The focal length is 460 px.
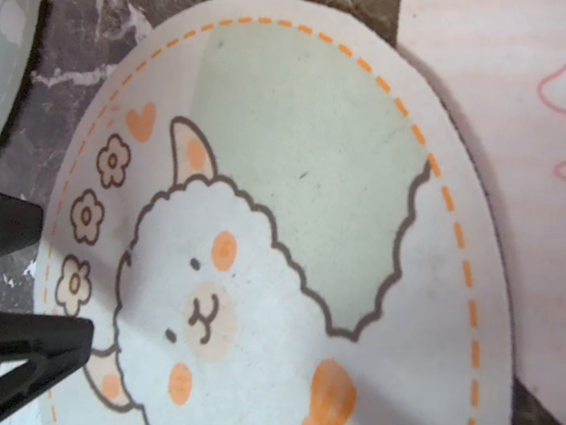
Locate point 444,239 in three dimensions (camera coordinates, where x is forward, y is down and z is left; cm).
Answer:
(10.3, 0.6, -3.8)

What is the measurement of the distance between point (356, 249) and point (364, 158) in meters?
0.022

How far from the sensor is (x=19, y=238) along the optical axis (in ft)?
0.651

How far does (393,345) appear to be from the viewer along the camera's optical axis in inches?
4.37

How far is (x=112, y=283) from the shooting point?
17.4 centimetres

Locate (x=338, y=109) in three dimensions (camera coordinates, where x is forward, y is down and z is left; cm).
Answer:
(12.1, -2.6, -1.5)

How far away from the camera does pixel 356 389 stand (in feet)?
0.384

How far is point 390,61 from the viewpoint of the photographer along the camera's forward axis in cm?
11.2

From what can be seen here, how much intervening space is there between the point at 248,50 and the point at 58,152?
10.1 cm

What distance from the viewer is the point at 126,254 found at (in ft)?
0.560

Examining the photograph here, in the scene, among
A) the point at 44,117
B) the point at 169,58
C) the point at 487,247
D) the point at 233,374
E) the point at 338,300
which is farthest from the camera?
the point at 44,117

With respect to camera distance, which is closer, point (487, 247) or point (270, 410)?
point (487, 247)

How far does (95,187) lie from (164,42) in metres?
0.056

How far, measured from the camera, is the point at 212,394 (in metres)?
0.146

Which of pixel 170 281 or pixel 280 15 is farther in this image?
pixel 170 281

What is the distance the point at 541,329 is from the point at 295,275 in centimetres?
6.2

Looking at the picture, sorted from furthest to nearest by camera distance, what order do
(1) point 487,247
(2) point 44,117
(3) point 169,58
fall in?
1. (2) point 44,117
2. (3) point 169,58
3. (1) point 487,247

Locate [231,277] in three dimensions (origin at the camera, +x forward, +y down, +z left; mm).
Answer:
(142, 17, 14)

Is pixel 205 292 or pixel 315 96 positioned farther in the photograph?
pixel 205 292

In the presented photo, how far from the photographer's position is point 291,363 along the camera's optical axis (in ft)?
0.422

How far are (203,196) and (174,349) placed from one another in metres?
0.045

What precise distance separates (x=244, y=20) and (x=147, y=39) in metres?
0.045

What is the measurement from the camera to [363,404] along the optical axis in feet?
0.380
